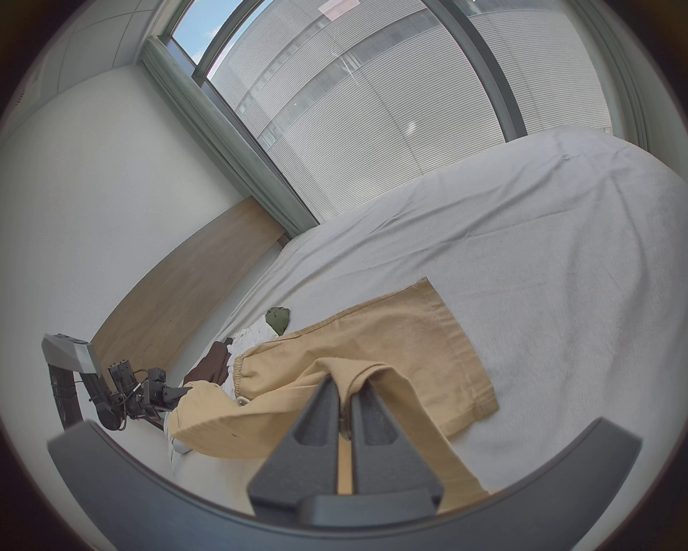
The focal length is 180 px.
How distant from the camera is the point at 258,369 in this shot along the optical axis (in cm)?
34.1

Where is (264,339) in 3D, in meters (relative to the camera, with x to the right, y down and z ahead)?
(-0.208, 0.165, 0.452)

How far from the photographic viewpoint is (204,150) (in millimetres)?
1038

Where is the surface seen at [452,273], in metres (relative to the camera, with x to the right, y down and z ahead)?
(0.189, -0.006, 0.294)

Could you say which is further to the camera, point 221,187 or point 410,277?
point 221,187

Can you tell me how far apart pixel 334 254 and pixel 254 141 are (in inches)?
46.04

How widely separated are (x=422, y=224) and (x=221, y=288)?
105.5cm

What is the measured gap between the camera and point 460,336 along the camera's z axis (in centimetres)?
20.8

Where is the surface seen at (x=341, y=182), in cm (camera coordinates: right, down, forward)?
(-1.5, -62.5, 115.5)

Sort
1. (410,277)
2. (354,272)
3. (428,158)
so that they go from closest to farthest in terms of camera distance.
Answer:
1. (410,277)
2. (354,272)
3. (428,158)

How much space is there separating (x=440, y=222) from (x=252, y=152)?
4.065 feet

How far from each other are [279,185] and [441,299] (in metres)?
1.246

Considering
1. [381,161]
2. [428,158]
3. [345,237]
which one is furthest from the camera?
[381,161]

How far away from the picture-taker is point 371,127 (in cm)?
86.9

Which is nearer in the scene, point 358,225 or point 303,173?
point 358,225

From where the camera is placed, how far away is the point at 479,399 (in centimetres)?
13.6

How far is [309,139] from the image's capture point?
3.340 feet

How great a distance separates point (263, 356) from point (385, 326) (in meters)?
0.271

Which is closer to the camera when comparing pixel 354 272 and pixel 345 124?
pixel 354 272

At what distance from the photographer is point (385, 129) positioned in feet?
2.800

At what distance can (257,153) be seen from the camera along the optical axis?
1092mm

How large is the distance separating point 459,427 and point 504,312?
0.495ft

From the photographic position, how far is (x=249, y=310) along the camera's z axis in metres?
0.771
